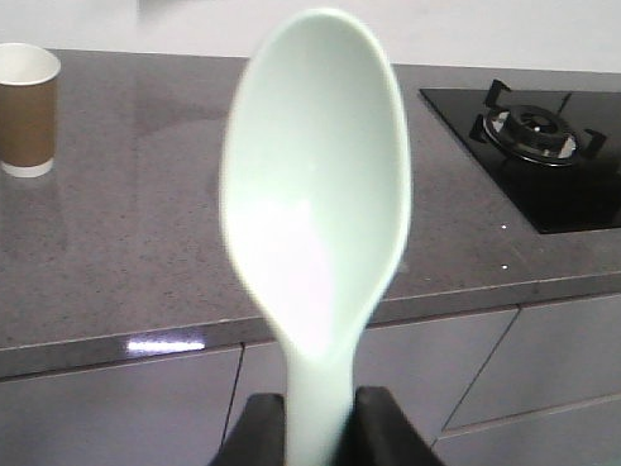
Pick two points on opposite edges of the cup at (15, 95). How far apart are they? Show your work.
Actual size ≈ 14.6 cm
Edge pixels: (15, 43), (15, 175)
Size in pixels = 175 - 43 = 132 px
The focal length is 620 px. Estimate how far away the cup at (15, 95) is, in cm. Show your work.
Distance = focal length * actual size / size in pixels = 620 * 14.6 / 132 = 68.6 cm
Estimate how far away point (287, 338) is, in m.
0.124
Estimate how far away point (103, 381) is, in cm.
65.8
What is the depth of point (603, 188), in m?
1.011
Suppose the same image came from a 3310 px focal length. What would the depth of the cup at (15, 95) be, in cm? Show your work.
Distance = focal length * actual size / size in pixels = 3310 * 14.6 / 132 = 366.1 cm
